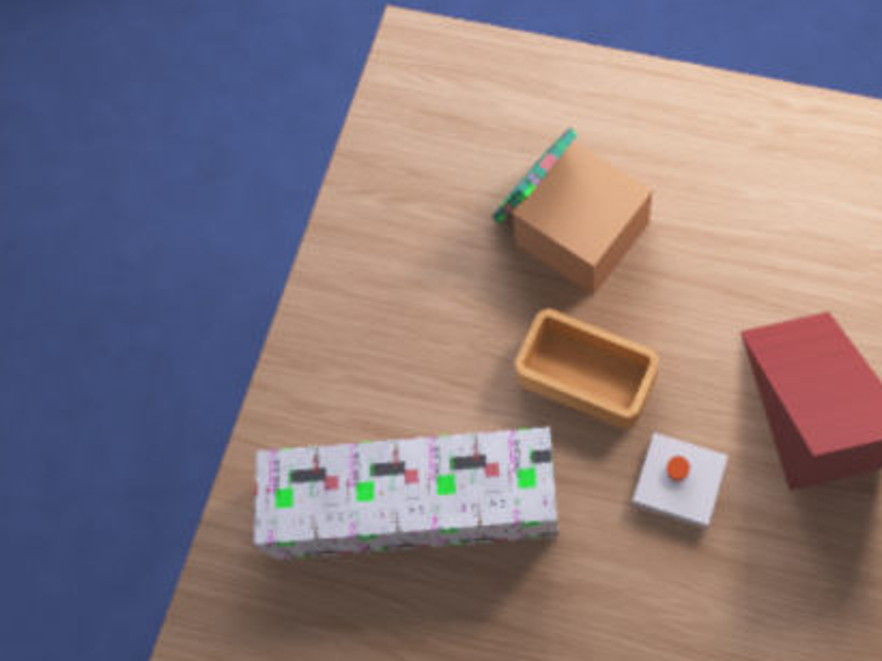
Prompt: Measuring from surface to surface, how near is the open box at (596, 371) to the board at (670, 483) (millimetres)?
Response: 19 millimetres.

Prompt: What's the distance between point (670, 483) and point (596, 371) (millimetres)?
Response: 122 millimetres.

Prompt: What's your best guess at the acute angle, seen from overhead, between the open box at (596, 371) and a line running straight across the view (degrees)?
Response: 26°.

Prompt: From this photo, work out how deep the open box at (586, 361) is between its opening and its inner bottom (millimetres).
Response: 33 millimetres.

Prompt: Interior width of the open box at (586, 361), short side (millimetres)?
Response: 52 millimetres.

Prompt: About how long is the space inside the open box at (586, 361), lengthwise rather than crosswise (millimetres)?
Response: 103 millimetres.

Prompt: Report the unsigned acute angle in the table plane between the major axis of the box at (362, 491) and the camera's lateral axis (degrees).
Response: 2°.

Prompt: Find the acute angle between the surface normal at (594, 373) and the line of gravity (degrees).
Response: 0°.

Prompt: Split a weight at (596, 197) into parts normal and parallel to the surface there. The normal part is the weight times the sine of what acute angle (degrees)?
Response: 90°.

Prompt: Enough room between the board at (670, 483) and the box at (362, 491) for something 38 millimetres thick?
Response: Yes.

